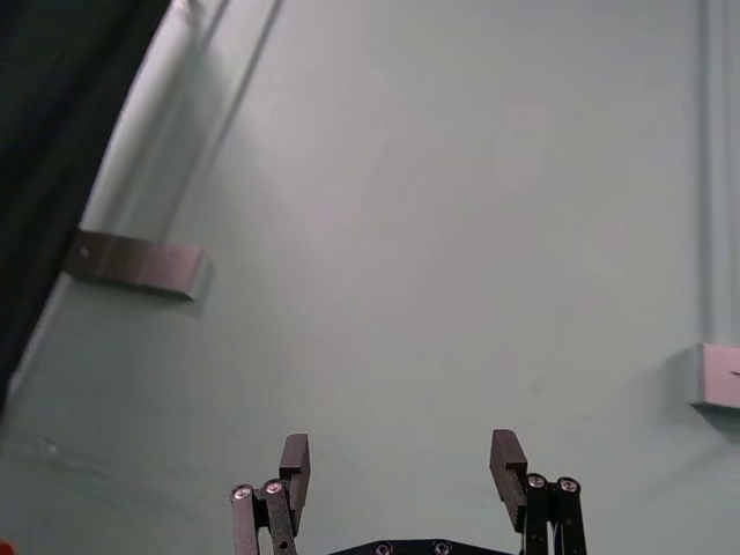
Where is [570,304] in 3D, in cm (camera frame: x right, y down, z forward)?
(31.6, 4.1, 71.3)

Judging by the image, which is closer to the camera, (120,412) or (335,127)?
(120,412)

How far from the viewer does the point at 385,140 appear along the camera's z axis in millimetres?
865

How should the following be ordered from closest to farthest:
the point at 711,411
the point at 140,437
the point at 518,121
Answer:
the point at 711,411 < the point at 140,437 < the point at 518,121

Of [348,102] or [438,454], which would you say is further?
[348,102]

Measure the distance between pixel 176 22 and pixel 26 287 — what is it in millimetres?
701

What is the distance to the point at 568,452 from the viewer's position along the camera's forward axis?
0.64 metres

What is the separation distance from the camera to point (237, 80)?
97.7 cm

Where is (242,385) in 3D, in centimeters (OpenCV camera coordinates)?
(-20.7, 17.4, 74.1)

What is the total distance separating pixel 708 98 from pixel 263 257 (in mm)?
839

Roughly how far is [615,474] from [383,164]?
619 mm

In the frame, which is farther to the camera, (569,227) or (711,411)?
(569,227)

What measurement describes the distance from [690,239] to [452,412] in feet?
1.54

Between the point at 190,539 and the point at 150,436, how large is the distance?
170 millimetres

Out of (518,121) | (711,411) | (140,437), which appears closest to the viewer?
(711,411)

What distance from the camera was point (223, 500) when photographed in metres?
0.69

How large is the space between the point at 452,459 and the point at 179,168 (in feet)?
2.47

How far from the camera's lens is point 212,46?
1.03 meters

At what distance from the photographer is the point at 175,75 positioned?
1018mm

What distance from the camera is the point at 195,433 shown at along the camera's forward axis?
727 millimetres

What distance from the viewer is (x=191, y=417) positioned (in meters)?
0.74

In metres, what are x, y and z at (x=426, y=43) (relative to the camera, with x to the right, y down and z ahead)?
(0.117, -0.483, 0.928)

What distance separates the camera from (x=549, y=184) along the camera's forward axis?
0.79 m
